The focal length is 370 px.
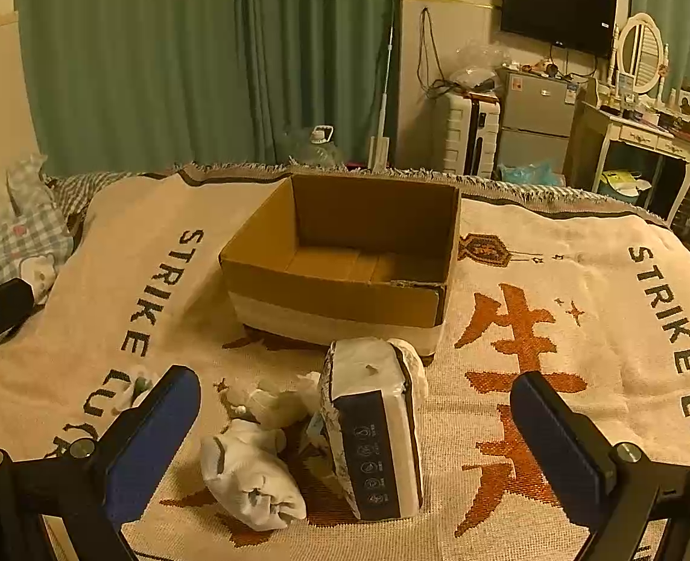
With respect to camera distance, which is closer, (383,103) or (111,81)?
(111,81)

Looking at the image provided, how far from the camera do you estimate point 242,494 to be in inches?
8.57

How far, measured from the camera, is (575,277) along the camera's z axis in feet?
1.49

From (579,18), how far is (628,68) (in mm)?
441

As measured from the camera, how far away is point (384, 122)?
2.09 metres

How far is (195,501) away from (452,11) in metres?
2.27

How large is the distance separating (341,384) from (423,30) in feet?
7.00

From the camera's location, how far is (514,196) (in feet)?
2.07

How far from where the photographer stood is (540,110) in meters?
1.53

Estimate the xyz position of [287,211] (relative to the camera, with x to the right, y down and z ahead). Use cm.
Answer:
(-7.5, -9.0, 47.7)

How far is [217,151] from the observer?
70.17 inches

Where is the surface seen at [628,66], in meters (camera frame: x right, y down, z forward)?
(1.707, -1.270, 1.462)

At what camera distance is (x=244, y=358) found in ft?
1.27

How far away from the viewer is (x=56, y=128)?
77.8cm

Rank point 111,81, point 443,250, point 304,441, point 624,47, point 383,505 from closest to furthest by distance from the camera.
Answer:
point 383,505
point 304,441
point 443,250
point 111,81
point 624,47

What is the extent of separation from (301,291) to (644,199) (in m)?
2.52

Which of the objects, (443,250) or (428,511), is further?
(443,250)

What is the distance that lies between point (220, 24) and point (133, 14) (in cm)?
74.6

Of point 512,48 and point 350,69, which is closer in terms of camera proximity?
point 512,48

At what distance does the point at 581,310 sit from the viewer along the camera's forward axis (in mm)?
417

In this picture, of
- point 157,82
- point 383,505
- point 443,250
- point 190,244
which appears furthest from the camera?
point 157,82

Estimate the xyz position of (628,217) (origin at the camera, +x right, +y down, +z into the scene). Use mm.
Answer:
(531, -112, 543)

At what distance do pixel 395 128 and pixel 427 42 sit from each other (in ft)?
1.87
